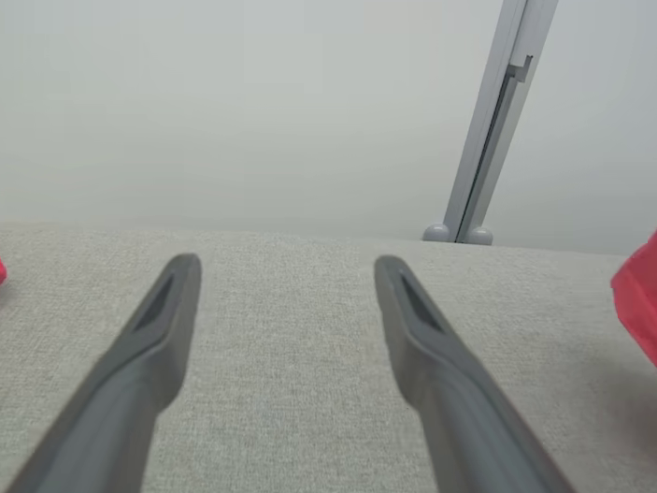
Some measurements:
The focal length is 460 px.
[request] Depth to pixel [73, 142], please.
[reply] Maybe 64.3 cm.
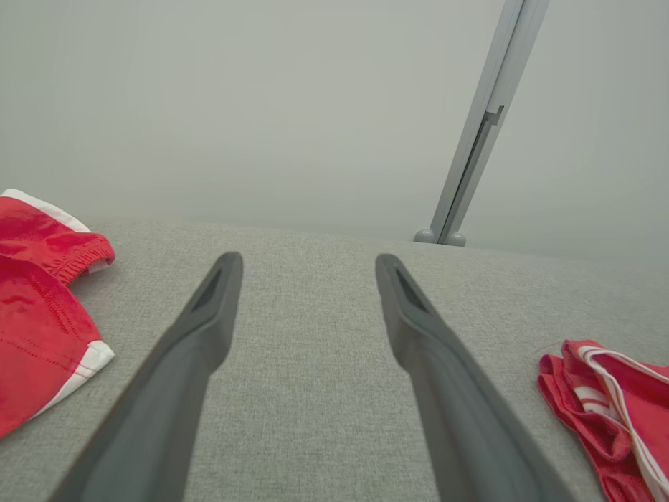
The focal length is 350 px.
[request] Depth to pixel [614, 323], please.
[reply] Maybe 34.1 cm.
